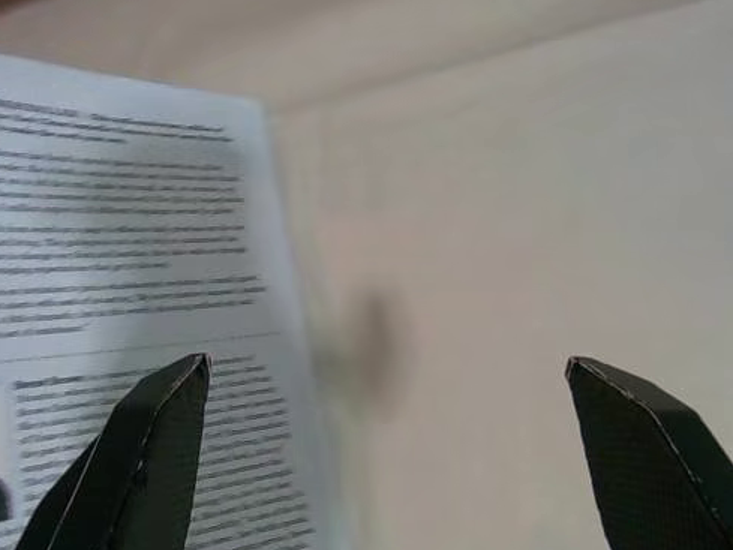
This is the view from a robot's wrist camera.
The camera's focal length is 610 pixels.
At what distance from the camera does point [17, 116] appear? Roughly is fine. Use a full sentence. From the viewpoint of this photo, point [17, 116] is 17 centimeters away.
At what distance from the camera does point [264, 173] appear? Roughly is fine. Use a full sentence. From the viewpoint of this photo, point [264, 173] is 20 centimeters away.
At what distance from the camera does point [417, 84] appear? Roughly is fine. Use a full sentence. From the viewpoint of this photo, point [417, 84] is 22 centimeters away.
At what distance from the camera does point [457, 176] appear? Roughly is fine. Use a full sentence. From the viewpoint of this photo, point [457, 176] is 22 centimeters away.
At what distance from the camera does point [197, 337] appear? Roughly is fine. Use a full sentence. From the viewpoint of this photo, point [197, 337] is 18 centimeters away.
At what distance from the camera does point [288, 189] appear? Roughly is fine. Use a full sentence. From the viewpoint of this photo, point [288, 189] is 20 centimeters away.
